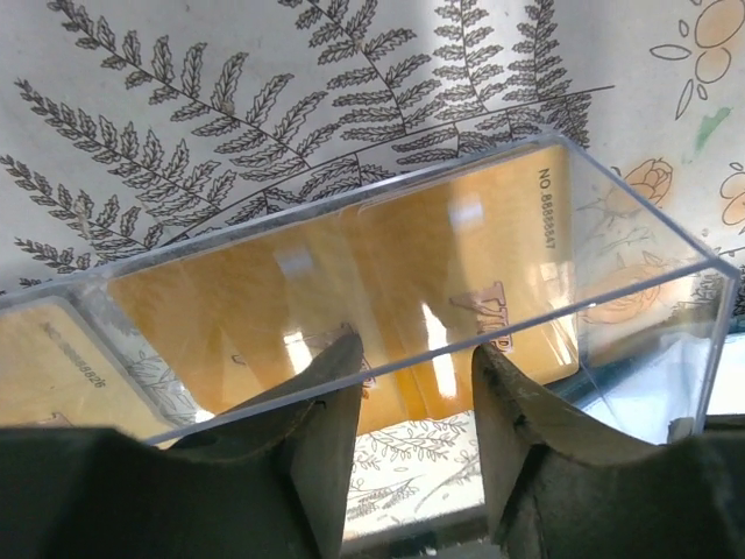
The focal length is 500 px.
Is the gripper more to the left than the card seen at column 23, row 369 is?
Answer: No
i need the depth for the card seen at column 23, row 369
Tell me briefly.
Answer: In camera coordinates, the card seen at column 23, row 369 has a depth of 5.3 inches.
